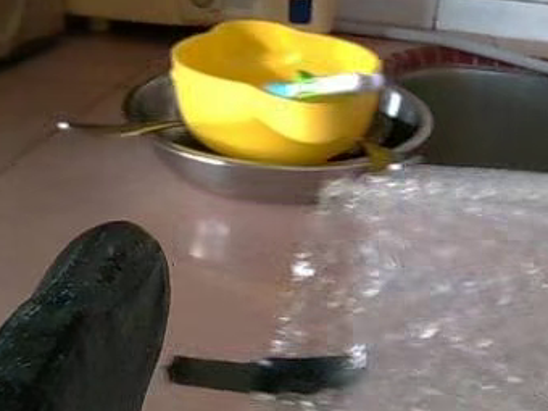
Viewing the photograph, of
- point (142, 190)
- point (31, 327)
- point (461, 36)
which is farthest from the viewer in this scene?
point (461, 36)

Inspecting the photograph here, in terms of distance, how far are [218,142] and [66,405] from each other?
26.5cm

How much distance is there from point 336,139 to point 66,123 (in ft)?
0.601

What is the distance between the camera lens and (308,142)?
29.9 cm

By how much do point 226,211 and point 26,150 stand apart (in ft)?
0.417

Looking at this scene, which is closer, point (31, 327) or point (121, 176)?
point (31, 327)

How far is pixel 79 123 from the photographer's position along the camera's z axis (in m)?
0.405

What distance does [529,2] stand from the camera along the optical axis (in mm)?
643

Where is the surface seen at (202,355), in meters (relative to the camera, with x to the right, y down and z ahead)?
(-0.025, 0.053, 0.229)

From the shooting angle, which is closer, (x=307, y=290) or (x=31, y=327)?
(x=31, y=327)

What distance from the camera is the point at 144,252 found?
0.096 m

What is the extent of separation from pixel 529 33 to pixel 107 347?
0.672 metres

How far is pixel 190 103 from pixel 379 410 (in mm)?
191

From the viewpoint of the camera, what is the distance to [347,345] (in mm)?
204

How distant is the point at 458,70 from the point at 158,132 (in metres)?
0.361

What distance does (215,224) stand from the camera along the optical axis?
1.013 feet

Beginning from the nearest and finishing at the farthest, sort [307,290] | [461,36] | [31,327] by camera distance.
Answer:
[31,327] < [307,290] < [461,36]

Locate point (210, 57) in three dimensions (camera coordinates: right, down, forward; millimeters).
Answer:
(-35, -84, 377)

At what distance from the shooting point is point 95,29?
1.865 ft

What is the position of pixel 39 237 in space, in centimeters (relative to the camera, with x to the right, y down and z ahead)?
(-10.2, 1.4, 29.4)

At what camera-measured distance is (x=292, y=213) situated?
0.321 metres

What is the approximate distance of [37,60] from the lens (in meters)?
0.503

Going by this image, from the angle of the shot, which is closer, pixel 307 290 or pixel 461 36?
pixel 307 290
